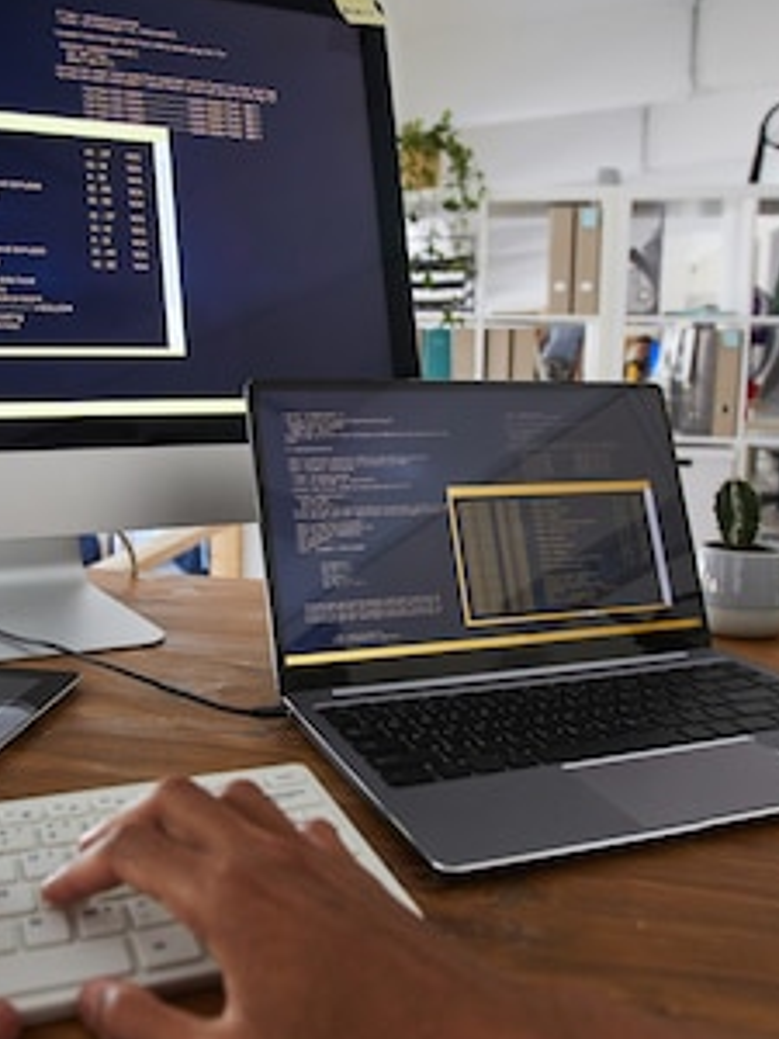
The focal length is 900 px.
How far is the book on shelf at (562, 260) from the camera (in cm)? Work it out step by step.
Edges: (563, 206), (559, 315)
Real span ≈ 38.0 cm
Apparent span = √((563 - 559)² + (315 - 206)²) = 109 px
Distance = focal length · real span / apparent span = 900 · 38.0 / 109 = 313.8 cm
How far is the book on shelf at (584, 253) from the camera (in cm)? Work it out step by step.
Edges: (587, 206), (584, 315)
Real span ≈ 37.7 cm
Apparent span = √((587 - 584)² + (315 - 206)²) = 109 px
Distance = focal length · real span / apparent span = 900 · 37.7 / 109 = 311.3 cm
